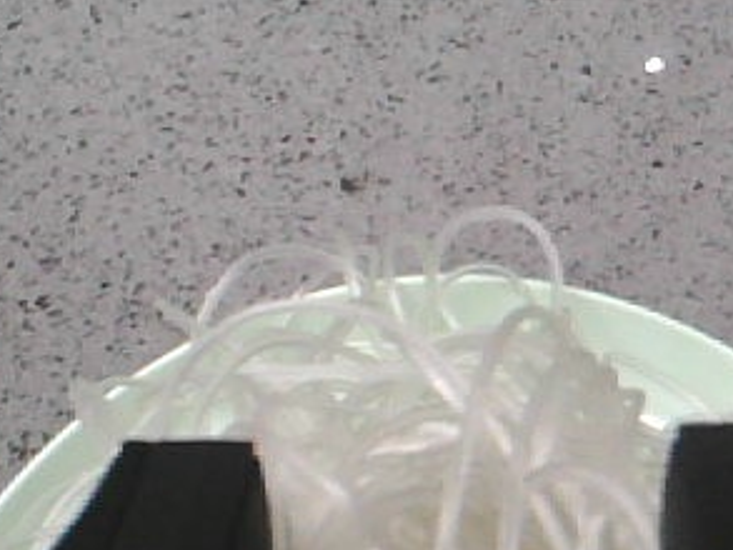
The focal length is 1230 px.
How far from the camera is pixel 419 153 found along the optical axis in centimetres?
28.2

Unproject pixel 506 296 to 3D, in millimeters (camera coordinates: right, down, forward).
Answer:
(27, 4, 236)

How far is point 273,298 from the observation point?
0.856 ft

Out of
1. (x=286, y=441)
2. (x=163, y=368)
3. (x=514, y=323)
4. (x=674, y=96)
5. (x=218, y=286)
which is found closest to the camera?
(x=286, y=441)

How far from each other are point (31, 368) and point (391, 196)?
0.276ft

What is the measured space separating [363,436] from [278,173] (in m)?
0.120

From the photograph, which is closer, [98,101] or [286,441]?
[286,441]

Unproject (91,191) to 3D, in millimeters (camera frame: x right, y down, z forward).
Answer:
(-61, -19, 279)

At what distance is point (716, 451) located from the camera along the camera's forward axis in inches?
4.26

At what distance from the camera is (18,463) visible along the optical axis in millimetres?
247

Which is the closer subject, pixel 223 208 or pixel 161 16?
pixel 223 208

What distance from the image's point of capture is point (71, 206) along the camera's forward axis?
277mm

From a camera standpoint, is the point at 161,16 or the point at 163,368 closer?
the point at 163,368

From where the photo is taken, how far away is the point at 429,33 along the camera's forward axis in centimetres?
30.1

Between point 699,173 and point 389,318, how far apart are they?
9.1cm

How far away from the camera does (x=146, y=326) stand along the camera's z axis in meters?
0.261

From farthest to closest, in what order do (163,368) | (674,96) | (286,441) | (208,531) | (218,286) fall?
(674,96) > (218,286) > (163,368) > (286,441) > (208,531)

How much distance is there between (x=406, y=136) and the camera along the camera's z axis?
0.285 meters

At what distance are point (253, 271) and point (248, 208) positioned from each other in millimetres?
16

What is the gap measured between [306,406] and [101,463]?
0.057 metres

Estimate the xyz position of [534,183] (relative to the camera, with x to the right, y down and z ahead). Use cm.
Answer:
(3.8, -2.1, 27.7)

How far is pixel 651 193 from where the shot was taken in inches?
10.80

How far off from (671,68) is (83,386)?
0.507 feet
